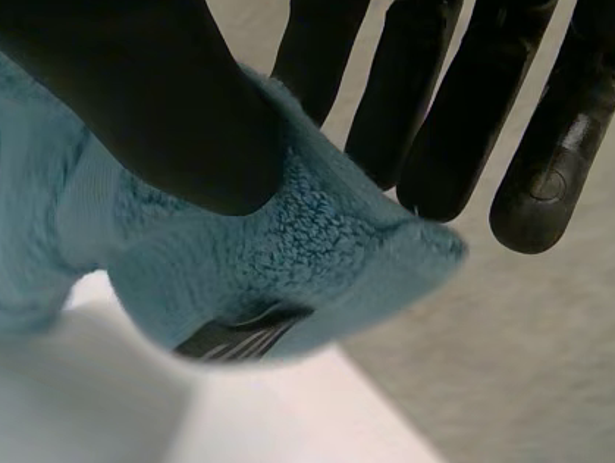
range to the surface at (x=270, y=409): 62.3 cm
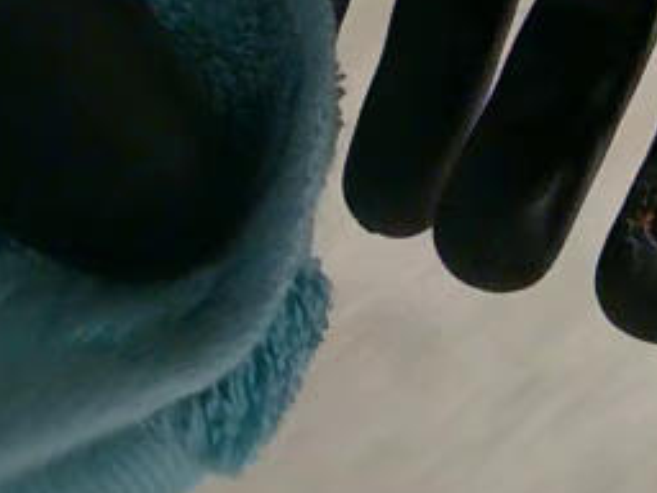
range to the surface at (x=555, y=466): 56.6 cm
